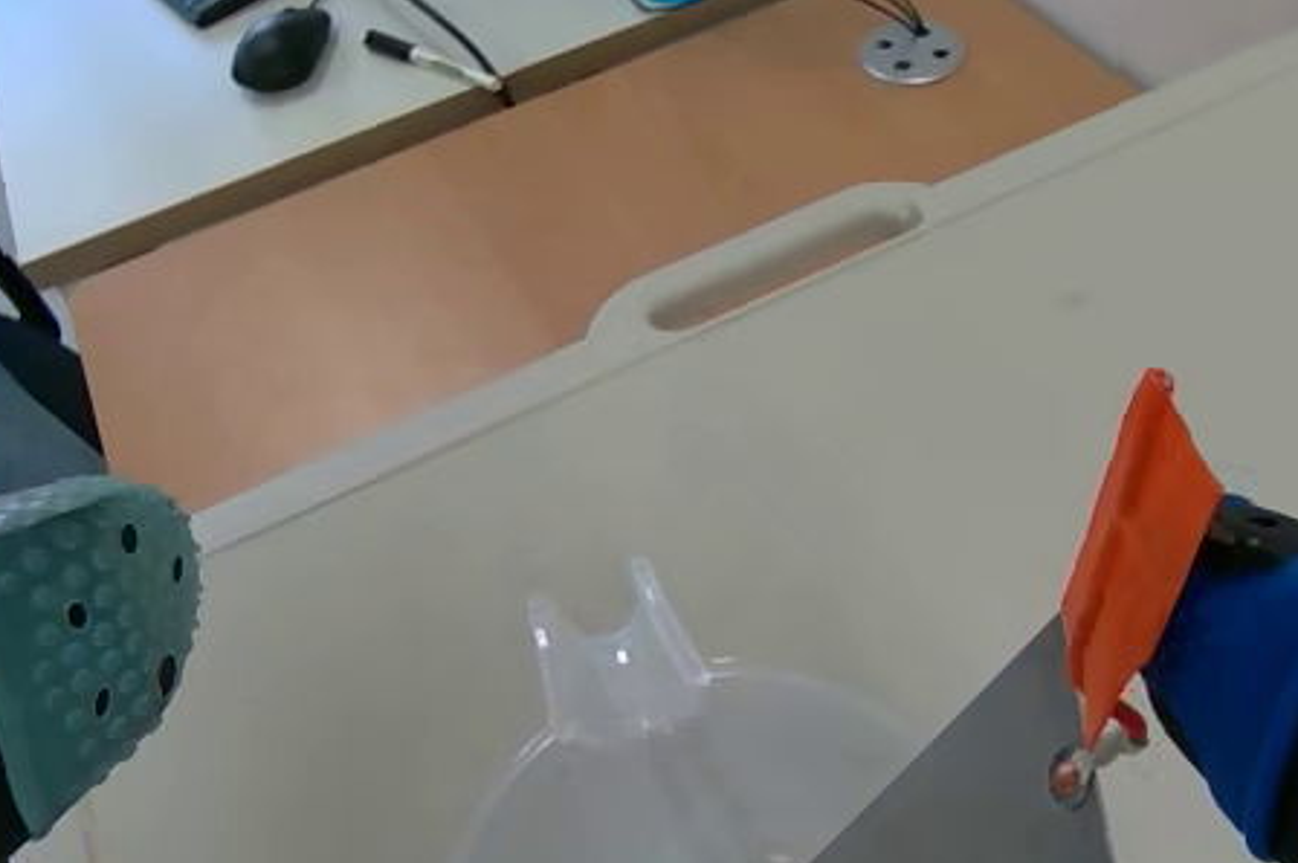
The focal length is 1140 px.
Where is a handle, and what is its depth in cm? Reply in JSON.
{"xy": [859, 218], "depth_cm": 40.9}
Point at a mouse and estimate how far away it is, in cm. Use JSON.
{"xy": [279, 50], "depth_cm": 85.0}
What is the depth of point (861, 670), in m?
0.303
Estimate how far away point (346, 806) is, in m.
0.291
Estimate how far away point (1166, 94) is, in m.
0.427
